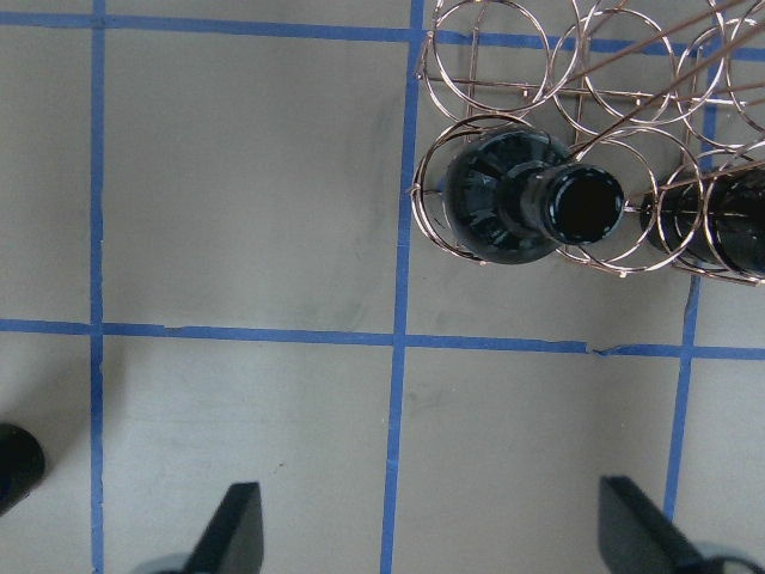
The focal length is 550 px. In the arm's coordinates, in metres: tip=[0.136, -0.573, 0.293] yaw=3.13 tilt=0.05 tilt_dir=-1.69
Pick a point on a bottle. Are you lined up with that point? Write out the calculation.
Bottle: pixel (519, 200)
Where the gripper would land: (399, 343)
Offset right in the image: about 0.044 m
Offset up in the image: about 0.090 m
Image right, in the arm's axes = (cos(yaw), sin(yaw)) = (cos(3.13), sin(3.13)) = (-1.000, 0.012)
Image up, in the arm's axes = (-sin(yaw), cos(yaw)) = (-0.012, -1.000)
Move = offset right * image right + offset up * image up = 0.044 * (-1.000, 0.012) + 0.090 * (-0.012, -1.000) = (-0.045, -0.089) m
Goal = tip + move = (0.136, -0.573) + (-0.045, -0.089) = (0.091, -0.662) m
Length of the move = sqrt((-0.045)^2 + (-0.089)^2) = 0.100 m
Lined up (within 0.02 m)? 0.100 >= 0.02, so no
